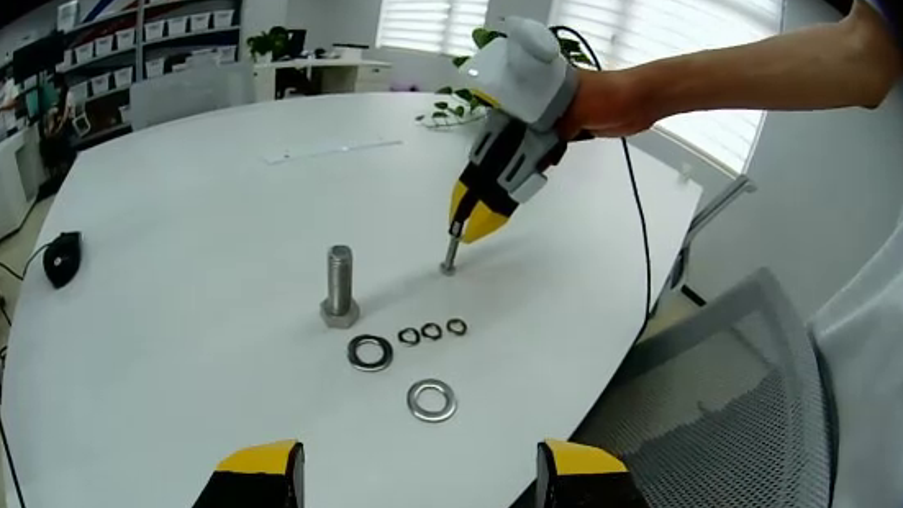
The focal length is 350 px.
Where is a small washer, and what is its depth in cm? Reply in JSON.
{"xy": [431, 417], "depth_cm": 23.3}
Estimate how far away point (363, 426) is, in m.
0.221
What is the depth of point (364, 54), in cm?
347.3
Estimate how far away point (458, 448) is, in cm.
21.7
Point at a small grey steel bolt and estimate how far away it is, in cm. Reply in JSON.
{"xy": [340, 310], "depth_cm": 27.9}
